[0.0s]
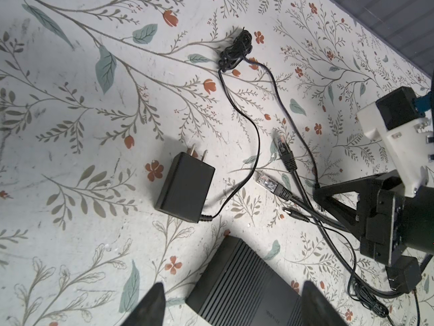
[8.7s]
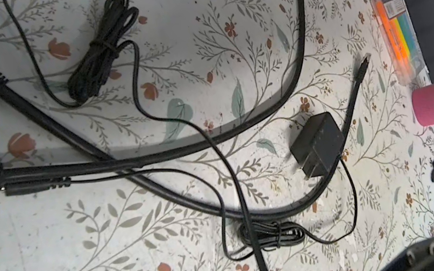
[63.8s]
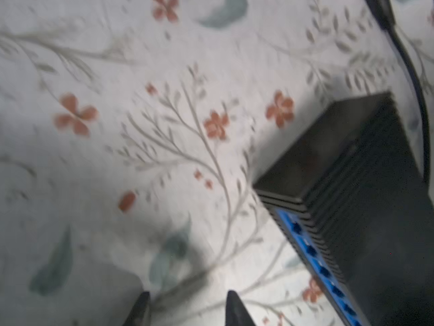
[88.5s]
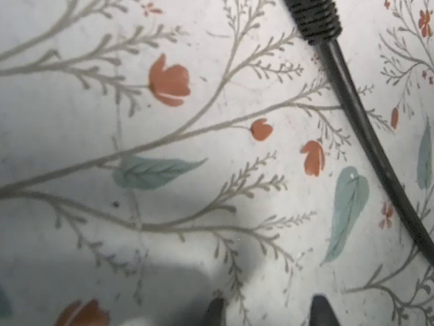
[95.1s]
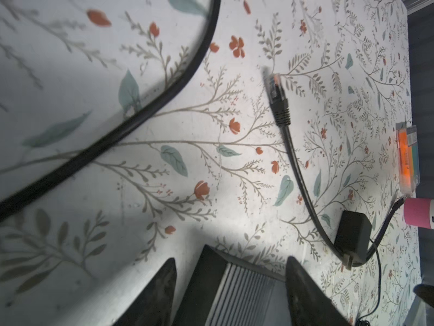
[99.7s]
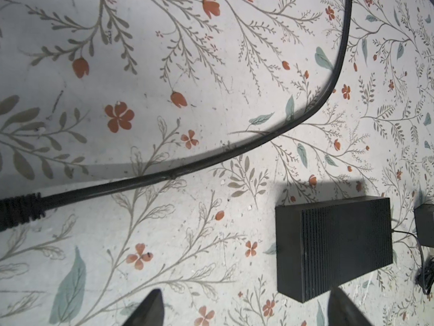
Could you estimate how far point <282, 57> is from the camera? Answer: 0.225 meters or so.
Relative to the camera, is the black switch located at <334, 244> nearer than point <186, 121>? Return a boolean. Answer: false
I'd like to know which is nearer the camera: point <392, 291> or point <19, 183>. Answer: Point <19, 183>.
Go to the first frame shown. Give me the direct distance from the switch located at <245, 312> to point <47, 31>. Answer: ~0.271 meters
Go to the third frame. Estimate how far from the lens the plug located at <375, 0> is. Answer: 0.141 meters from the camera.
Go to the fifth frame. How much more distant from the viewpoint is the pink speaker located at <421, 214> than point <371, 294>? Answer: Around 0.086 meters deeper.
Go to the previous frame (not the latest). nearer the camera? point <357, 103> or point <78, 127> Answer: Point <78, 127> sits closer.
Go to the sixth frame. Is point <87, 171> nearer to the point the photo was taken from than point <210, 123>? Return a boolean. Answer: true
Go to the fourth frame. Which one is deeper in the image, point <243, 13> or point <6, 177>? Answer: Point <243, 13> is further.
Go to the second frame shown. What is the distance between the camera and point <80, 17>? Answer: Maybe 0.234 meters.
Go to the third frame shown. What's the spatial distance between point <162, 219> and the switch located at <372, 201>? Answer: Roughly 0.093 meters in a straight line.
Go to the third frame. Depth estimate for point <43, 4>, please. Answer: Roughly 0.074 meters.
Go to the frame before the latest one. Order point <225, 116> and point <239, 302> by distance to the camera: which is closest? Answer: Point <239, 302>, it seems.
